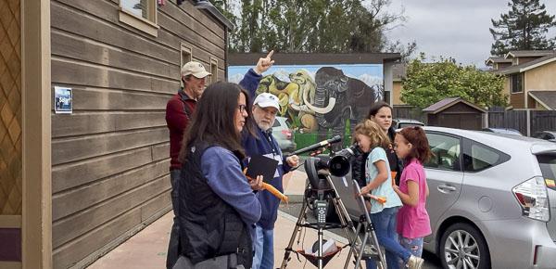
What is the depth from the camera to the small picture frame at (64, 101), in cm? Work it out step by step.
Edge pixels: (62, 86), (62, 113)
Real span across the line of sight ≈ 23.0 cm
Span in the image = 113 - 86 = 27 px
Focal length ≈ 540 px
Depth = focal length * real span / span in the image = 540 * 23.0 / 27 = 460.0 cm
